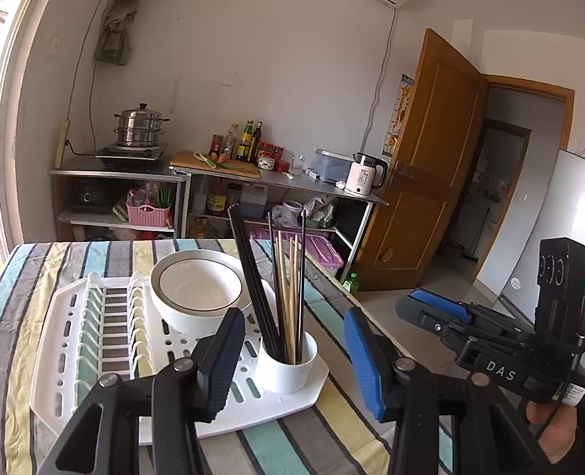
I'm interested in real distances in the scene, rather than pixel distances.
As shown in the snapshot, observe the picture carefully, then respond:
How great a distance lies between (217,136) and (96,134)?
760 mm

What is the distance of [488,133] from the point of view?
2.681 metres

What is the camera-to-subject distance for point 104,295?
1.077ft

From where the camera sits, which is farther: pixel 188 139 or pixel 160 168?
pixel 188 139

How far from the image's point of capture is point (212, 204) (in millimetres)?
1452

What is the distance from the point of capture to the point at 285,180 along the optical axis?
4.326 feet

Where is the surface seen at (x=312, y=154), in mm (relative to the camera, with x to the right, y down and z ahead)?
(129, -545, 1665)

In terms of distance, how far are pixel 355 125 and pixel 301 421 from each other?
70.51 inches

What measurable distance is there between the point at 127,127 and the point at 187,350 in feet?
3.731

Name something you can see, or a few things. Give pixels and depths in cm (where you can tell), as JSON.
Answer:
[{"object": "white cup", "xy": [285, 368], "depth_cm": 25.4}, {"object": "bowl", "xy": [197, 289], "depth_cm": 35.3}, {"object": "drying rack", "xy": [64, 358]}]

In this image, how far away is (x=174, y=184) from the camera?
1122mm

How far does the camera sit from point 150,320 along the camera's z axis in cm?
32.4

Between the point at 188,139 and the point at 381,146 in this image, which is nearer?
the point at 188,139

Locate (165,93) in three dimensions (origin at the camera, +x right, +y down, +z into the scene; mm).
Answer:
(-719, -819, 1203)

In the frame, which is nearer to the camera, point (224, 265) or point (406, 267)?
point (224, 265)

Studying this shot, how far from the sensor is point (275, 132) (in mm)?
1525

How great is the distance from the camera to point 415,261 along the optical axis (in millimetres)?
1906

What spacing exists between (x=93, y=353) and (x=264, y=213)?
1.425 meters
